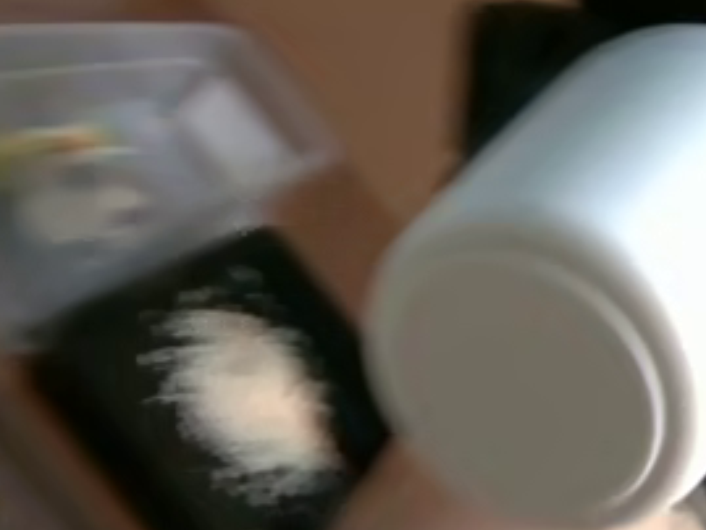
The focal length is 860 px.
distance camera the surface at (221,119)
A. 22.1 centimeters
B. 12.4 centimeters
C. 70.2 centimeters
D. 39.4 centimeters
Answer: C. 70.2 centimeters
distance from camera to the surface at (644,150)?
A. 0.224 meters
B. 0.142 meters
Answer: B. 0.142 meters
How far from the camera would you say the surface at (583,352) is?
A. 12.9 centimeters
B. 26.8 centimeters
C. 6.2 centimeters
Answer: A. 12.9 centimeters
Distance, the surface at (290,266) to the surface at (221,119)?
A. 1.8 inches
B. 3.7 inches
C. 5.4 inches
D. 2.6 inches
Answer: C. 5.4 inches
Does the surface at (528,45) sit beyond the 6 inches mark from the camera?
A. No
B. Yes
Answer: B. Yes
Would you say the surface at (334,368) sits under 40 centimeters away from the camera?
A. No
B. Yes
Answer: A. No
